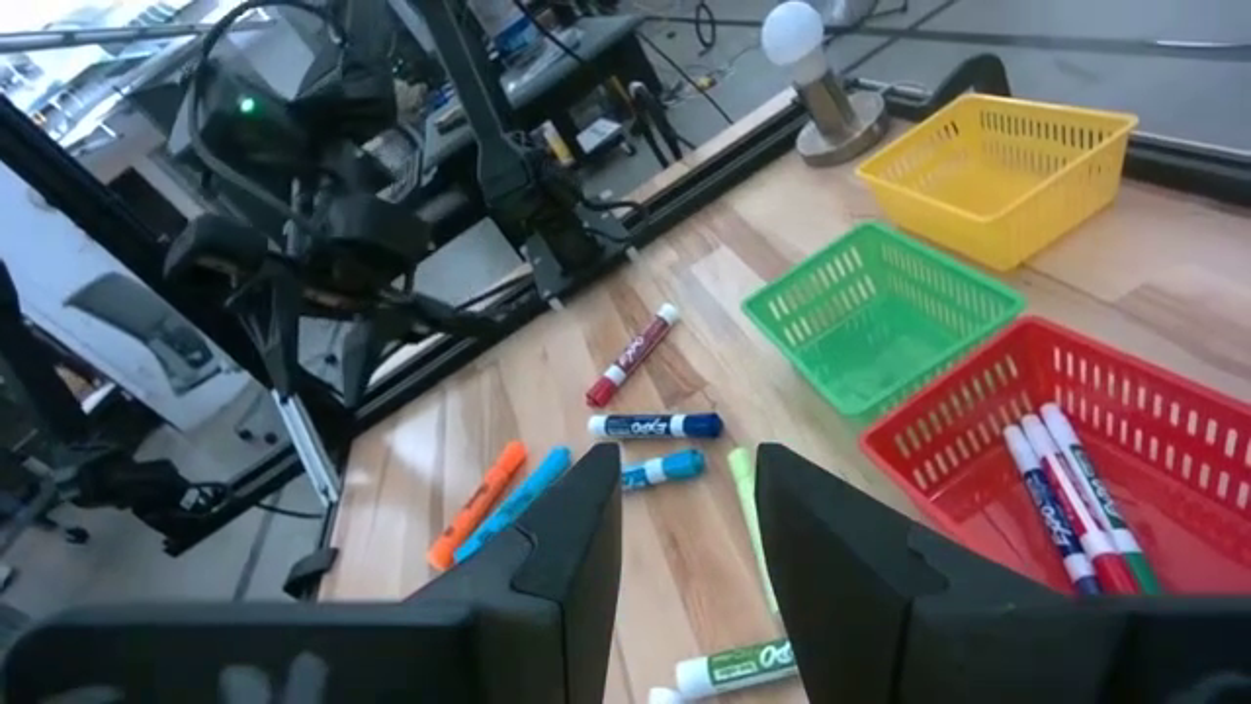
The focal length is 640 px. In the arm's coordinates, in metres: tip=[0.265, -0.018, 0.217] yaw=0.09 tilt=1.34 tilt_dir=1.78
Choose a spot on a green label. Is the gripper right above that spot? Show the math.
Green label: at (757, 661)
Spot straight below the gripper: below the image
Offset right in the image ≈ -0.056 m
Offset up in the image ≈ 0.085 m
Image right, in the arm's axes = (cos(yaw), sin(yaw)) = (cos(0.09), sin(0.09)) = (0.996, 0.090)
Image up, in the arm's axes = (-sin(yaw), cos(yaw)) = (-0.090, 0.996)
Move = offset right * image right + offset up * image up = -0.056 * (0.996, 0.090) + 0.085 * (-0.090, 0.996) = (-0.063, 0.080) m
Target = tip + move = (0.265, -0.018) + (-0.063, 0.080) = (0.202, 0.062) m
Length of the move = sqrt((-0.063)^2 + 0.080^2) = 0.102 m
Lined up (within 0.02 m)? 0.102 >= 0.02, so no
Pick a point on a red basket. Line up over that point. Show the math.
Red basket: at (1162, 429)
Spot straight below the gripper: below the image
Offset right in the image ≈ 0.150 m
Offset up in the image ≈ 0.127 m
Image right, in the arm's axes = (cos(yaw), sin(yaw)) = (cos(0.09), sin(0.09)) = (0.996, 0.090)
Image up, in the arm's axes = (-sin(yaw), cos(yaw)) = (-0.090, 0.996)
Move = offset right * image right + offset up * image up = 0.150 * (0.996, 0.090) + 0.127 * (-0.090, 0.996) = (0.138, 0.140) m
Target = tip + move = (0.265, -0.018) + (0.138, 0.140) = (0.403, 0.122) m
Length of the move = sqrt(0.138^2 + 0.140^2) = 0.197 m
Lined up to begin with (within 0.02 m)? 0.197 >= 0.02, so no
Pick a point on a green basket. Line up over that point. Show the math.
Green basket: at (880, 311)
Spot straight below the gripper: below the image
Offset right in the image ≈ 0.080 m
Offset up in the image ≈ 0.315 m
Image right, in the arm's axes = (cos(yaw), sin(yaw)) = (cos(0.09), sin(0.09)) = (0.996, 0.090)
Image up, in the arm's axes = (-sin(yaw), cos(yaw)) = (-0.090, 0.996)
Move = offset right * image right + offset up * image up = 0.080 * (0.996, 0.090) + 0.315 * (-0.090, 0.996) = (0.051, 0.321) m
Target = tip + move = (0.265, -0.018) + (0.051, 0.321) = (0.316, 0.303) m
Length of the move = sqrt(0.051^2 + 0.321^2) = 0.325 m
Lined up to begin with (within 0.02 m)? 0.325 >= 0.02, so no
